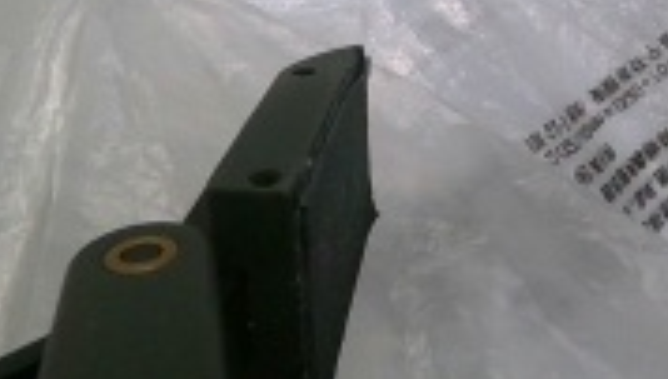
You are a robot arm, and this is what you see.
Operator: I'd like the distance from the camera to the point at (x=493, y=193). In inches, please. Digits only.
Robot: 5.5
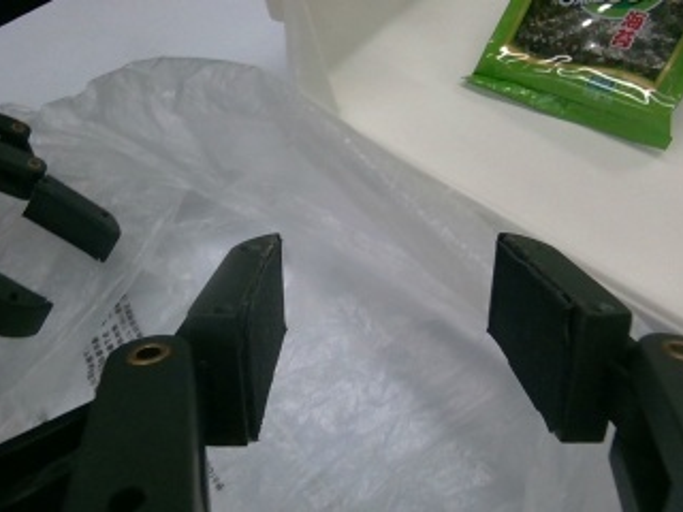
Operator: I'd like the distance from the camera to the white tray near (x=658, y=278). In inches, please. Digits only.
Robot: 7.8
